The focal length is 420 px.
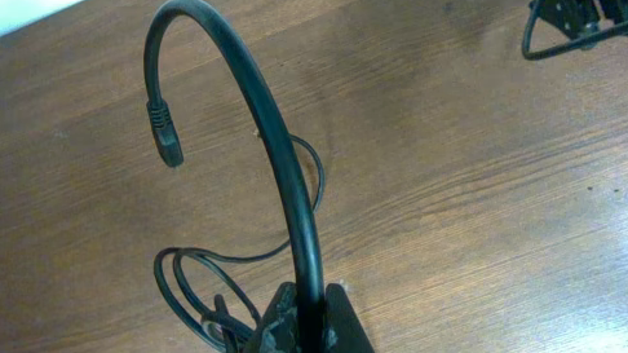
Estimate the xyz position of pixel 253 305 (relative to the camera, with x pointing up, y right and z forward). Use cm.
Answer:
(-14.3, -6.7, 47.3)

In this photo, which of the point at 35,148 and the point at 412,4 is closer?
the point at 412,4

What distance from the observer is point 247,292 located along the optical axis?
47.6cm

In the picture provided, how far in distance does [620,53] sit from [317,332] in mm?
523

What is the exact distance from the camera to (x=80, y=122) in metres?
0.525

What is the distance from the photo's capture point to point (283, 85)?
1.621ft

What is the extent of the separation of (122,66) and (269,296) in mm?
337

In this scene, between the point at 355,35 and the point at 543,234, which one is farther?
the point at 355,35

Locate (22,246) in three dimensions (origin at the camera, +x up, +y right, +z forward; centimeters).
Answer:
(-8.5, -35.7, 51.8)

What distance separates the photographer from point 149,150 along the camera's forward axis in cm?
50.9

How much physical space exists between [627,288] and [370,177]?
11.23 inches

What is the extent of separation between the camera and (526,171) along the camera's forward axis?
0.449 m

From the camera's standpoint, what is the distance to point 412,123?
1.543 feet

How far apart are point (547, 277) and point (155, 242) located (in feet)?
1.423

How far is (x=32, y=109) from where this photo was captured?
1.757 ft

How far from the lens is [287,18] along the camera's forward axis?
1.647 ft

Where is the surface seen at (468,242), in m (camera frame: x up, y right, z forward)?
(-0.070, 0.166, 0.451)

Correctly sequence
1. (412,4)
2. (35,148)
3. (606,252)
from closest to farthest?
(606,252) → (412,4) → (35,148)

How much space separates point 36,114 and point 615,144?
686mm

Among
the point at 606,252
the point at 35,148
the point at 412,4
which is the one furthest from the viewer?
the point at 35,148

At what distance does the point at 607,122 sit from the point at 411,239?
0.810ft

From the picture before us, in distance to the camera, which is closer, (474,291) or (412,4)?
(474,291)

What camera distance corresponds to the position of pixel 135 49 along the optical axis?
52.5cm
